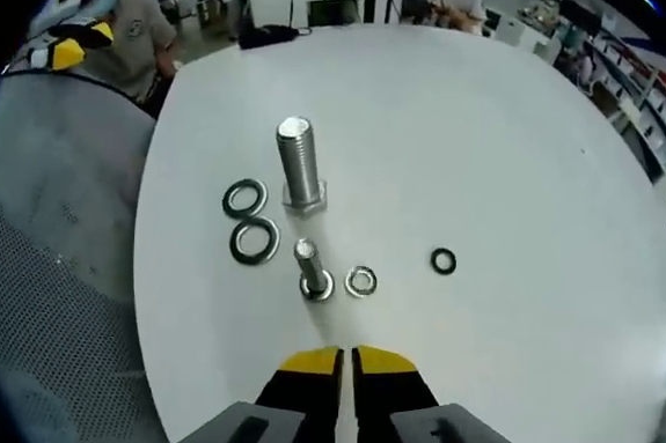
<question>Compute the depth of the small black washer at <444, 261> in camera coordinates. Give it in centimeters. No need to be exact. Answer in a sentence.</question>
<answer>Measured from the camera, the small black washer at <444, 261> is 15 centimeters away.</answer>
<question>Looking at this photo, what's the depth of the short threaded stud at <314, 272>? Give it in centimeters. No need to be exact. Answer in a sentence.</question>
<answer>The short threaded stud at <314, 272> sits 11 centimeters from the camera.</answer>
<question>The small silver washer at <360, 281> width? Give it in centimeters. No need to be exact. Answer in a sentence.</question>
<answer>Side to side, the width of the small silver washer at <360, 281> is about 2 centimeters.</answer>
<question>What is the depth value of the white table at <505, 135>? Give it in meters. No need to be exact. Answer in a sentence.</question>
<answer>The camera sees the white table at <505, 135> at a depth of 0.22 meters.</answer>
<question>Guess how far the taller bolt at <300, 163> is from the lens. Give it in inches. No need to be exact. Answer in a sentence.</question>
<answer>In camera coordinates, the taller bolt at <300, 163> has a depth of 5 inches.</answer>
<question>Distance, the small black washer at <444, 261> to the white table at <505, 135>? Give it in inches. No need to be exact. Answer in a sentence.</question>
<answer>The vector from the small black washer at <444, 261> to the white table at <505, 135> has a length of 8 inches.</answer>
